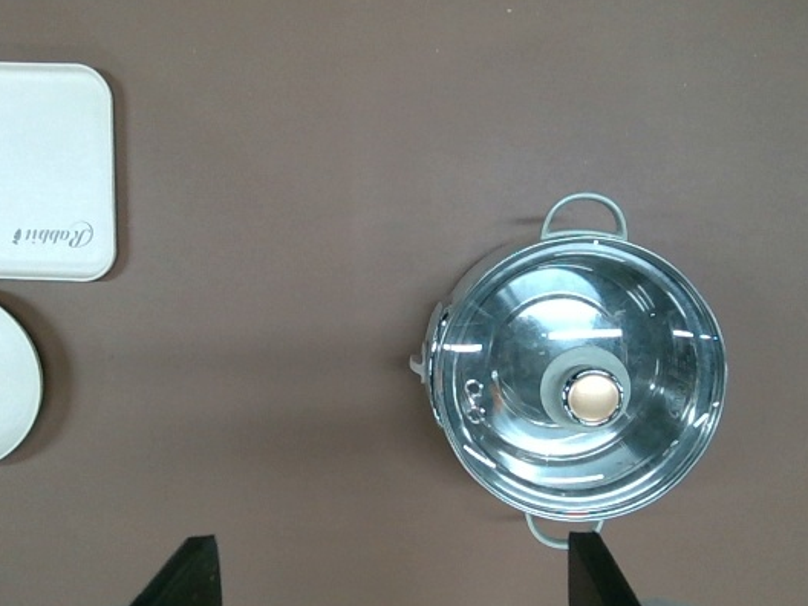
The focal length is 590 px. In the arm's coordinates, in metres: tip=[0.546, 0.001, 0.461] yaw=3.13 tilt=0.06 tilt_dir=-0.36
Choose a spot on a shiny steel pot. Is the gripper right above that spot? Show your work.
Shiny steel pot: at (571, 363)
Going straight down, the gripper lands at: (440, 359)
Offset right in the image ≈ 0.103 m
Offset up in the image ≈ 0.003 m
Image right, in the arm's axes = (cos(yaw), sin(yaw)) = (cos(3.13), sin(3.13)) = (-1.000, 0.012)
Image up, in the arm's axes = (-sin(yaw), cos(yaw)) = (-0.012, -1.000)
Move = offset right × image right + offset up × image up = 0.103 × (-1.000, 0.012) + 0.003 × (-0.012, -1.000) = (-0.103, -0.002) m
Goal = tip + move = (0.546, 0.001) + (-0.103, -0.002) = (0.443, -0.001) m
Length of the move = √((-0.103)² + (-0.002)²) = 0.103 m
Lined up (within 0.02 m)? 0.103 ≥ 0.02, so no
